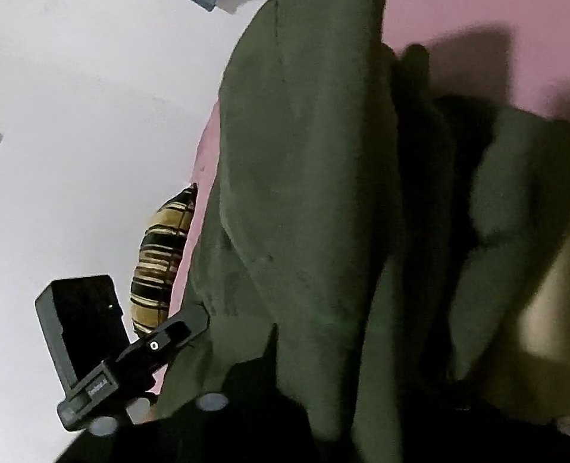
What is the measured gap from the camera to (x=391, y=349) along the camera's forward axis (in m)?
0.07

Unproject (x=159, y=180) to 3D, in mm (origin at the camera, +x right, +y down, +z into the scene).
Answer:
(-434, -176, 1210)

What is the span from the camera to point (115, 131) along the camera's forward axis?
1.16m

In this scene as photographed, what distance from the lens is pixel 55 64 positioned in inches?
38.08

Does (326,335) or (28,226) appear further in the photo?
(28,226)

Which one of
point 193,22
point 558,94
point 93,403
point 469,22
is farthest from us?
point 193,22

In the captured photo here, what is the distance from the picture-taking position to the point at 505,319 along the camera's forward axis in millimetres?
81

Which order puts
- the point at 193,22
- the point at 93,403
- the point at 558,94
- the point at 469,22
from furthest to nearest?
the point at 193,22
the point at 93,403
the point at 469,22
the point at 558,94

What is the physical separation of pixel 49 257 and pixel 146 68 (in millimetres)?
659

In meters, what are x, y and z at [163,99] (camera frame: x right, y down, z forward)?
(-0.390, -0.412, 1.069)

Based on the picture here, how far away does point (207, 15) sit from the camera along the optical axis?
693 millimetres

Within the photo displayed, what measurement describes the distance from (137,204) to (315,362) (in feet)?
3.96

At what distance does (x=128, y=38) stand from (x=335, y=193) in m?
0.98

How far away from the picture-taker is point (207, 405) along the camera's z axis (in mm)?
81

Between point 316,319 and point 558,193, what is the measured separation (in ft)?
0.22

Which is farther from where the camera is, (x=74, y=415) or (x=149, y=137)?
(x=149, y=137)

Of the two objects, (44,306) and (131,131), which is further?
(131,131)

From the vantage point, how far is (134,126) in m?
1.19

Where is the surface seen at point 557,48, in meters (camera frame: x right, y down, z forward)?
(0.076, -0.055, 0.075)

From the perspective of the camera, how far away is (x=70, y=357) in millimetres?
216

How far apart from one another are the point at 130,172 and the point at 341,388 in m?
1.23

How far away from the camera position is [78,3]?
0.68 metres

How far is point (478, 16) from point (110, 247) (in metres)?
1.22
